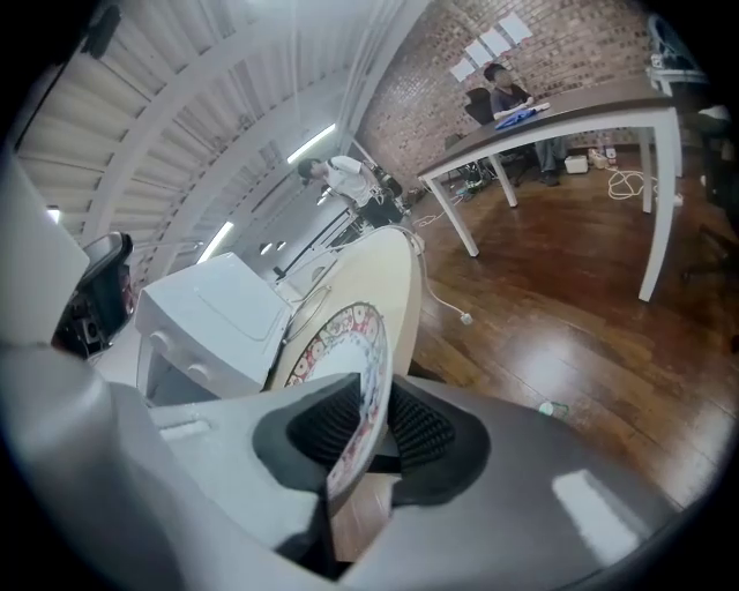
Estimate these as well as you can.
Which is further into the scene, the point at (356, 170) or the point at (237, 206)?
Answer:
the point at (237, 206)
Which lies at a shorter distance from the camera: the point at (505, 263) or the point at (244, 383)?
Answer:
the point at (244, 383)
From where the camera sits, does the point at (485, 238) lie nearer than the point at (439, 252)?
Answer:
yes
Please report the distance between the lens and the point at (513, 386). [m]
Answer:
0.54 metres
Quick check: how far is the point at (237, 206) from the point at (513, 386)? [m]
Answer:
5.35 metres
